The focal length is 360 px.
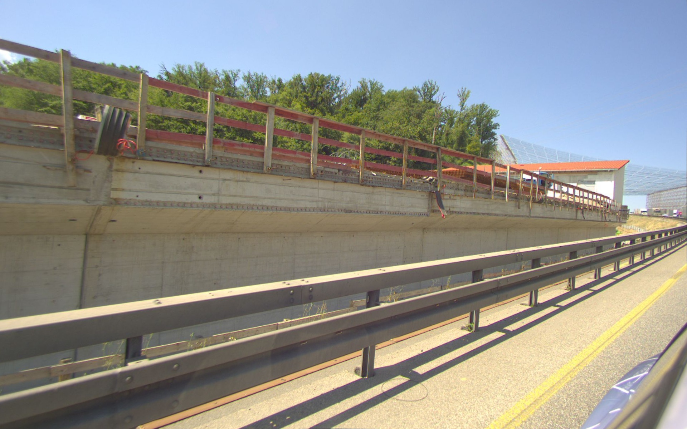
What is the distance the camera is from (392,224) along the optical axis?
12445mm

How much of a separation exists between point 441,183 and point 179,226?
29.4 feet

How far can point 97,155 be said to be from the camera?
238 inches

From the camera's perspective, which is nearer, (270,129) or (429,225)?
(270,129)

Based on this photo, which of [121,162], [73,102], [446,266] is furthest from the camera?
[446,266]

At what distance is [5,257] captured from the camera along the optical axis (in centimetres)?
606

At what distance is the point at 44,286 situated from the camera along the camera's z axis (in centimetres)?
642

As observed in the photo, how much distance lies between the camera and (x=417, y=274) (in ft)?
46.8

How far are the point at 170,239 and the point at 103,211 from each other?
1.69 metres

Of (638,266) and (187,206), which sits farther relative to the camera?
(638,266)

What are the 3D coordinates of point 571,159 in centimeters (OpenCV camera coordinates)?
(3487, -727, 5311)

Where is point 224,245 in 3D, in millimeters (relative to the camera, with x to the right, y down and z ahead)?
(-2779, 830, 8652)

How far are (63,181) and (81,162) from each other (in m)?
0.39

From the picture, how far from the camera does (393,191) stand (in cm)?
1133

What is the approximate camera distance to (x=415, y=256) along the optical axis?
14169 mm

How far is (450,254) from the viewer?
52.5 feet

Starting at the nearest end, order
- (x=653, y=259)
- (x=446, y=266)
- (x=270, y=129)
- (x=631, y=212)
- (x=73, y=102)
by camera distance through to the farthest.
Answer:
(x=73, y=102), (x=270, y=129), (x=653, y=259), (x=446, y=266), (x=631, y=212)

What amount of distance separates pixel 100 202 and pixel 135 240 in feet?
4.94

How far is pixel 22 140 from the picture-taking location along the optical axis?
540 cm

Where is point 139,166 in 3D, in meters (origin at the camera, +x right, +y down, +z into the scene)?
(-3.64, -0.78, 6.46)

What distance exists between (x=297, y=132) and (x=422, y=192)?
5.49 meters

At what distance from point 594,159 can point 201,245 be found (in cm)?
5786

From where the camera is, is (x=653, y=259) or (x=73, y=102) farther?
(x=653, y=259)
